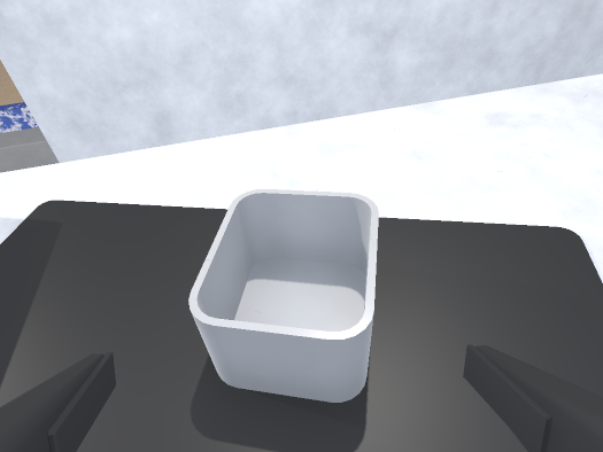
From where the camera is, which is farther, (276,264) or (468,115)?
(468,115)

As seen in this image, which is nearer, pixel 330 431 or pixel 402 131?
pixel 330 431

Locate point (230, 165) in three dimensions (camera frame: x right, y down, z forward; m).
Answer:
(-0.076, -0.064, 0.424)

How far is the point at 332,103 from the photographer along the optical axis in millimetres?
729

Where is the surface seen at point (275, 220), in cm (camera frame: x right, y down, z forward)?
(-1.9, -0.4, 28.5)

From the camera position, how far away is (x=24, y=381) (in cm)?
24.7

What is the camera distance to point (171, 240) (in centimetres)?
34.0

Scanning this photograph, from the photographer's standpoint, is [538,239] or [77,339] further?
[538,239]

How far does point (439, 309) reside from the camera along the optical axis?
0.272 metres

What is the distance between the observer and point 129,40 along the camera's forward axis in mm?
598

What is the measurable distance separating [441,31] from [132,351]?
0.681 m

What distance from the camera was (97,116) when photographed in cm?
66.0

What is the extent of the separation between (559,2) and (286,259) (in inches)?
27.56

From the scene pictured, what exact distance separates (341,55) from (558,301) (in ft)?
1.755

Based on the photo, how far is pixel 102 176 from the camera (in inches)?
16.81

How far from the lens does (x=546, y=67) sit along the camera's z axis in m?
0.766

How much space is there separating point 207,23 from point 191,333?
51.1 cm
